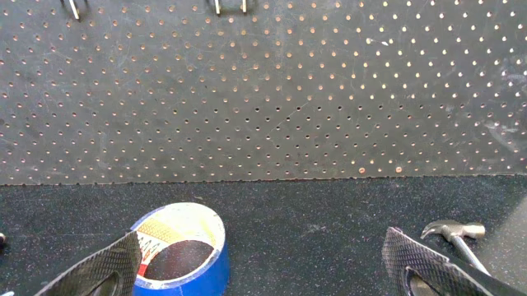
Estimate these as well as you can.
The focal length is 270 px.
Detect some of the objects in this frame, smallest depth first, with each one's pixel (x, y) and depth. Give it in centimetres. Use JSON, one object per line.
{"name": "blue tape roll", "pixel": [212, 278], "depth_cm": 21.6}
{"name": "metal claw hammer", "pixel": [454, 231], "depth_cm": 27.0}

